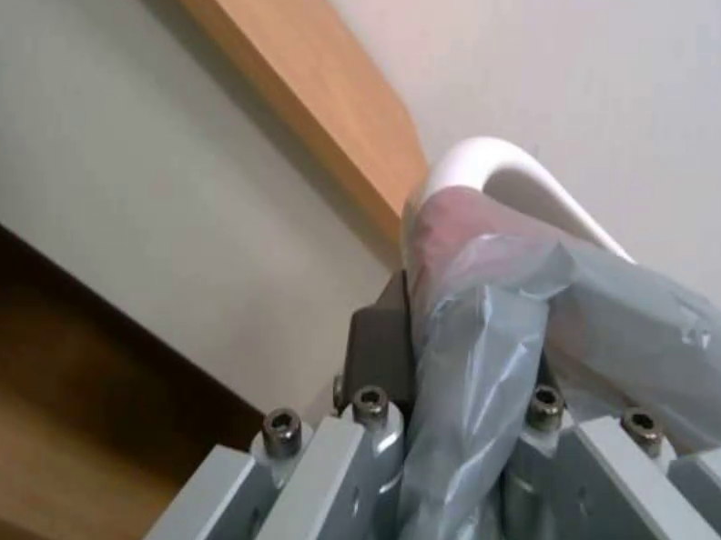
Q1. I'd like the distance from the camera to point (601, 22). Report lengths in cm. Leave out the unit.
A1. 54.9

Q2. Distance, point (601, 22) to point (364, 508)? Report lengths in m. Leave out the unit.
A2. 0.616

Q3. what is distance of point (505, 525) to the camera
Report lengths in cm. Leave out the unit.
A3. 9.5

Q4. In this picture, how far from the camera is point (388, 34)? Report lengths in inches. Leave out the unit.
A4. 21.3

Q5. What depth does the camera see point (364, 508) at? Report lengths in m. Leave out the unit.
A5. 0.086

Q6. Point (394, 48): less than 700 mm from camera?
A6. Yes

